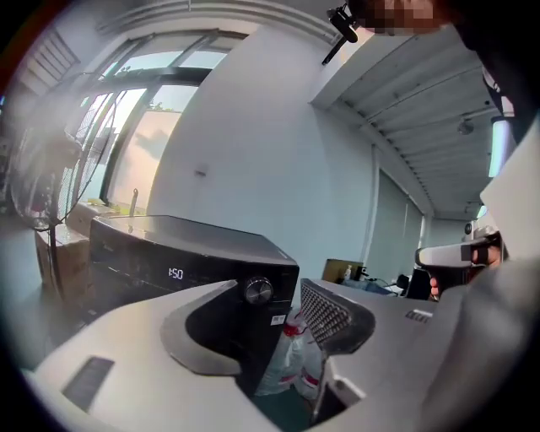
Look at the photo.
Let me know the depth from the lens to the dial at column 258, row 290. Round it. around 26 cm
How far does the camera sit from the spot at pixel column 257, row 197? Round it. around 103 cm
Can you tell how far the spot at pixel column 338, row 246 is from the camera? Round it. around 129 cm
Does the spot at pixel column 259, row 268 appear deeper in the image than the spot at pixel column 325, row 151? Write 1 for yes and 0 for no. 0
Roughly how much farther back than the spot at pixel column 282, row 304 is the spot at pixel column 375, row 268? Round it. around 146 cm
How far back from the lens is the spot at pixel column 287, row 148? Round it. around 108 cm
